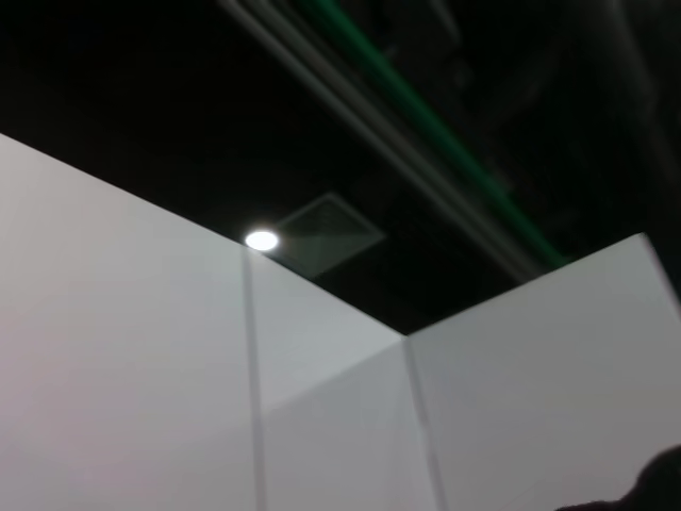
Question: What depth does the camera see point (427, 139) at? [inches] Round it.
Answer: About 105 inches

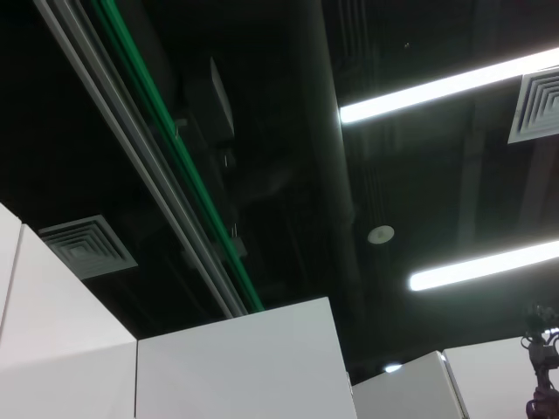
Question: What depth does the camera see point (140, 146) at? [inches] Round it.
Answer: About 93 inches

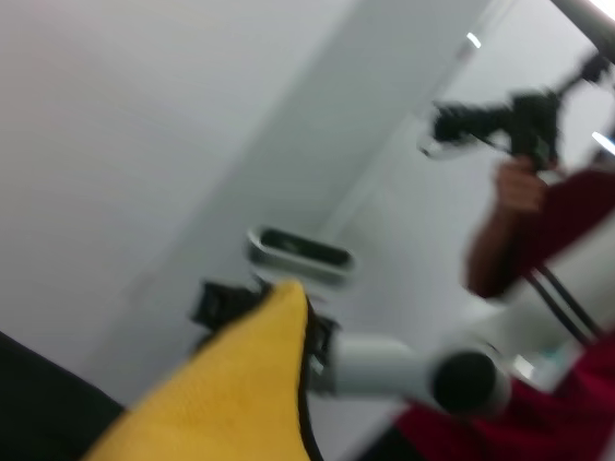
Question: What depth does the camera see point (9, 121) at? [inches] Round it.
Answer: About 30 inches

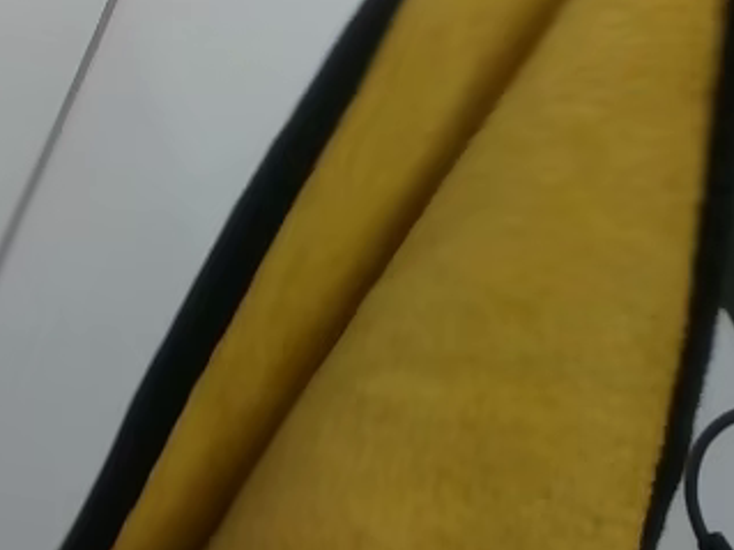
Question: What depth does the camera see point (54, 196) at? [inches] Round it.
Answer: About 27 inches

